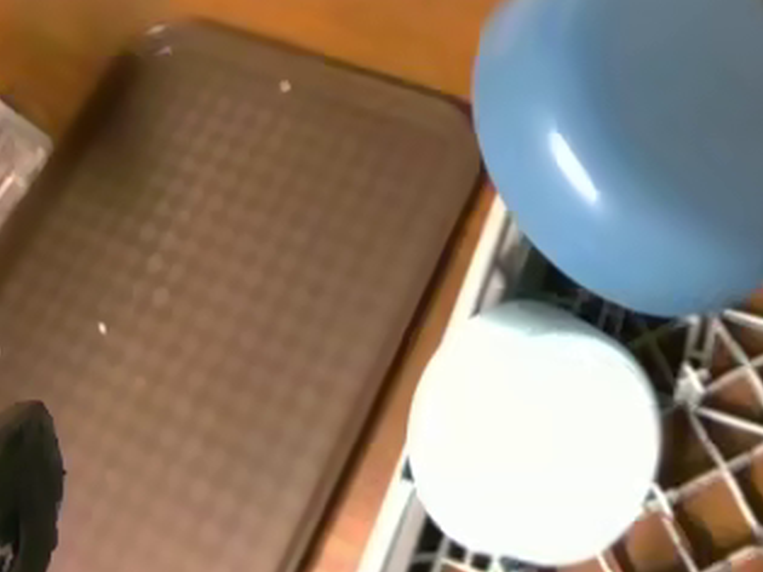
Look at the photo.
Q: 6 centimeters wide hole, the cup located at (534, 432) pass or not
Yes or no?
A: no
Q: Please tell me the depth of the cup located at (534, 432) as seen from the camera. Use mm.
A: 327
